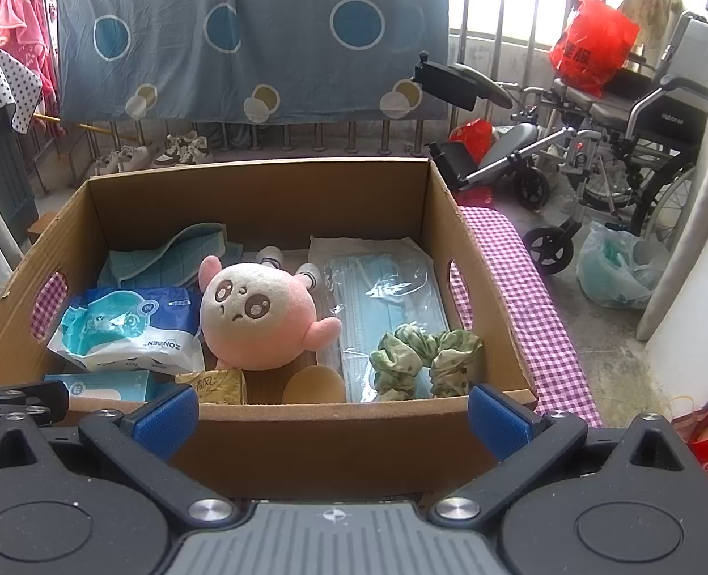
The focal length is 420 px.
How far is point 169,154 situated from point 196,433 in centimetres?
165.5

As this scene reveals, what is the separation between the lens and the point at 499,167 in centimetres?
95.5

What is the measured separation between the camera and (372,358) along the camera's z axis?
286 millimetres

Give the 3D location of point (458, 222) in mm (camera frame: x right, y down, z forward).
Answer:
(81, -50, 321)

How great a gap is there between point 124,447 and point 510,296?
0.40 m

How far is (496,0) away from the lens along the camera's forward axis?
1277 mm

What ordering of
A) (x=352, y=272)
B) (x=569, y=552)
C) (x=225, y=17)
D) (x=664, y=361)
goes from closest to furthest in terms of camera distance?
(x=569, y=552) < (x=352, y=272) < (x=664, y=361) < (x=225, y=17)

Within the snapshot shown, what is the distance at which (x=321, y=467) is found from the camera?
0.706ft

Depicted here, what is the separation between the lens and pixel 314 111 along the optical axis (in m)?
1.58

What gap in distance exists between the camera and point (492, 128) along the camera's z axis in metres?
1.38

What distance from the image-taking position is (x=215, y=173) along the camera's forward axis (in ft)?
1.23

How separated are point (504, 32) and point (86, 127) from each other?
1.86m

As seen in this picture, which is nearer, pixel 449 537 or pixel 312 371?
pixel 449 537

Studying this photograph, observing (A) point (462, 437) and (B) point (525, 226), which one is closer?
(A) point (462, 437)

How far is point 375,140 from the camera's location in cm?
172.3

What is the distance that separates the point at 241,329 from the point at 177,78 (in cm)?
160.4

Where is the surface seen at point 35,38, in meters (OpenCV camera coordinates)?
(-1.416, -1.131, 1.249)

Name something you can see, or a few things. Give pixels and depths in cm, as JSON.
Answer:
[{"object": "tissue pack", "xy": [216, 386], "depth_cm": 27.9}, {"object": "teal towel", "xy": [162, 258], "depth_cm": 39.0}, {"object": "cardboard box", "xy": [338, 450], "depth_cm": 20.3}, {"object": "pink plush toy", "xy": [256, 317], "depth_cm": 29.3}, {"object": "green scrunchie", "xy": [427, 356], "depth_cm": 28.7}, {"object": "blue carton", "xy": [111, 386], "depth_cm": 28.4}]
